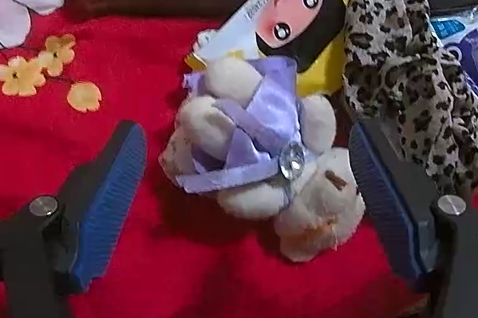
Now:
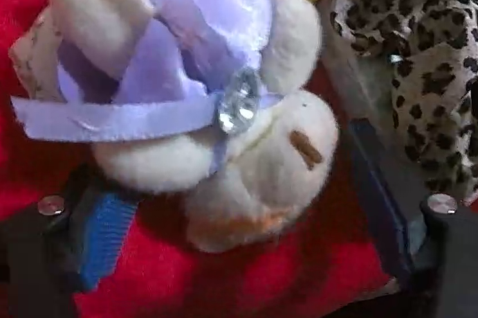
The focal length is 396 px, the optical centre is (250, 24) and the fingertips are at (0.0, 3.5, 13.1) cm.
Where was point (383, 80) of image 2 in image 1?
[394, 128]
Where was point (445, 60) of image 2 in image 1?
[424, 107]
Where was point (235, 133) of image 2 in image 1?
[293, 178]
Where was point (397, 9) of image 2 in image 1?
[384, 84]
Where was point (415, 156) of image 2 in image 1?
[422, 174]
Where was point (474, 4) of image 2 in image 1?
[443, 61]
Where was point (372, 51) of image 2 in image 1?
[379, 112]
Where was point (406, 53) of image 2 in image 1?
[402, 108]
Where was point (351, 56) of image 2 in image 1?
[371, 119]
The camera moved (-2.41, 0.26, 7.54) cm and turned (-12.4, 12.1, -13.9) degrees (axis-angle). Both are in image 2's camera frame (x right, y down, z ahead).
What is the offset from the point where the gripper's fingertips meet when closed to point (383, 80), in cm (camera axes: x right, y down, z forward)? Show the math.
In image 1: (394, 128)
Lens distortion: noticeable, but triangulation still works here
Corrected for the turn = (394, 128) rotated by (12.4, -12.1, 13.9) degrees = (285, 57)
Disparity in x = 285 - 383 = -98 px
Pixels from centre = 285 - 250 = 35 px
Depth = (focal length · move right - pixels from centre · move ahead) / disparity = (396 · (-2.41) - 35 · 7.54) / (-98) = (-954.36 - 263.9) / (-98) = -1218.26 / (-98) = 12.4 cm
Right of the camera ≈ 4.4 cm
Down from the camera ≈ 1.9 cm
From the fingertips = (right, down, depth) - fingertips = (4.4, 1.9, 12.4) - (0.0, 3.5, 13.1) = (4.4, -1.6, -0.7) cm
Is that point where the fingertips would close? maybe
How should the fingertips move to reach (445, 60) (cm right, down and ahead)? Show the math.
In image 1: (424, 107)
Lens distortion: noticeable, but triangulation still works here
Corrected for the turn = (424, 107) rotated by (12.4, -12.1, 13.9) degrees = (316, 44)
Disparity in x = 316 - 445 = -129 px
Pixels from centre = 316 - 250 = 66 px
Depth = (focal length · move right - pixels from centre · move ahead) / disparity = (396 · (-2.41) - 66 · 7.54) / (-129) = (-954.36 - 497.64) / (-129) = -1452 / (-129) = 11.3 cm
Right of the camera ≈ 6.1 cm
Down from the camera ≈ 1.1 cm
From the fingertips = (right, down, depth) - fingertips = (6.1, 1.1, 11.3) - (0.0, 3.5, 13.1) = (6.1, -2.4, -1.8) cm
Is that point where the fingertips would close? no
